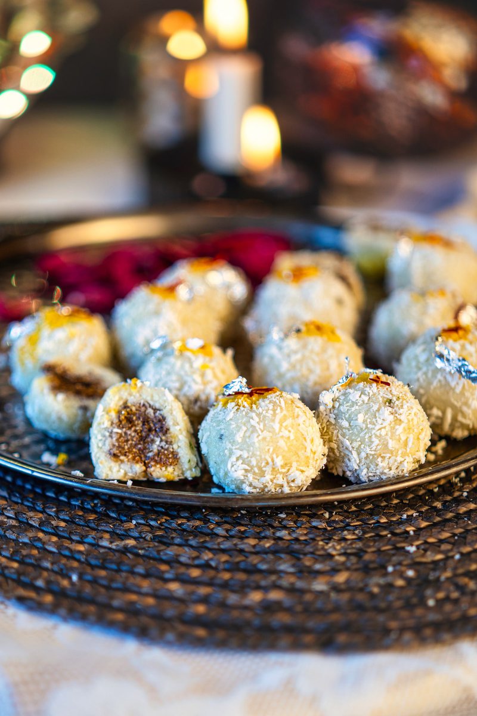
Depth estimate for the sticky brown filling located at (142, 437), please.
[1] 0.339 metres
[2] 3.286 metres
[3] 1.541 metres
[4] 0.723 metres
Answer:
1
Check whether the distance from the camera to the white pillar candle located at (228, 108) exceeds 1.1 metres.
[1] No
[2] Yes
Answer:
1
Guess how far the surface at (309, 577) is from the lens.
[1] 0.311 metres
[2] 0.550 metres
Answer:
1
For this image, determine the depth of the white coconut ball located at (262, 443).
[1] 0.102 metres
[2] 0.182 metres
[3] 0.057 metres
[4] 0.326 metres
Answer:
4
Please report the distance between the lens and the surface at (458, 349).
[1] 0.077 metres
[2] 0.128 metres
[3] 0.214 metres
[4] 0.357 metres
Answer:
4
Please determine how far apart the sticky brown filling located at (142, 437) and the surface at (458, 349) are.
[1] 0.099 metres
[2] 0.140 metres
Answer:
1
How distant is the white pillar candle located at (228, 108) from the white coconut ball located at (262, 443)?
[1] 0.348 metres
[2] 0.162 metres
[3] 1.610 metres
[4] 0.749 metres
Answer:
1
